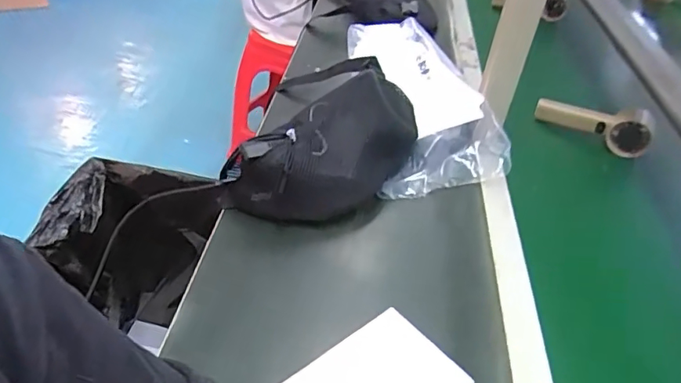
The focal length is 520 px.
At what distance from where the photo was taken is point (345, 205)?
60.8cm

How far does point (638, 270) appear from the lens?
74.1 cm

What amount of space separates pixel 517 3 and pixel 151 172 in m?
0.61

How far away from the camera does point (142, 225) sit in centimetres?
88.0

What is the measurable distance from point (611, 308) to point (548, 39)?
25.92 inches

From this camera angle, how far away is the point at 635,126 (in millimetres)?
746

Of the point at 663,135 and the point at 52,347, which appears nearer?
the point at 52,347

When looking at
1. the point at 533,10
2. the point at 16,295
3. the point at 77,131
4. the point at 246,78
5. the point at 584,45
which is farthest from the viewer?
the point at 77,131

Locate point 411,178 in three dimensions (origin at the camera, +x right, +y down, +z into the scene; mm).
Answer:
(89, -17, 662)

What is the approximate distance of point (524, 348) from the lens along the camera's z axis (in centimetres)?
48.7

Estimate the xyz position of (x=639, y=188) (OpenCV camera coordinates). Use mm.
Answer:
(419, -5, 748)

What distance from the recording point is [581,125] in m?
0.78

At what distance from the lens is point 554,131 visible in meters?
0.81

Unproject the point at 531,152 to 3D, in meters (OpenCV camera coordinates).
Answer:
(0.299, -0.062, 0.828)

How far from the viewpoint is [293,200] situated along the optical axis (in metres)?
0.60

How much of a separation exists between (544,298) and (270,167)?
0.49m

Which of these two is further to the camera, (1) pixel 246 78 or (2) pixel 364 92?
(1) pixel 246 78

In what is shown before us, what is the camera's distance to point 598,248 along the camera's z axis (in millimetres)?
770

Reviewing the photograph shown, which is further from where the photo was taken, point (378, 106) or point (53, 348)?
point (378, 106)

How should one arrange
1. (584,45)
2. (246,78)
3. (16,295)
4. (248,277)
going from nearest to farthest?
1. (16,295)
2. (248,277)
3. (584,45)
4. (246,78)

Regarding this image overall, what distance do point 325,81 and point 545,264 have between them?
437 mm

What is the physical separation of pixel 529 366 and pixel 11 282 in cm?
41.6

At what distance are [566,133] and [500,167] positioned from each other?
0.22 meters
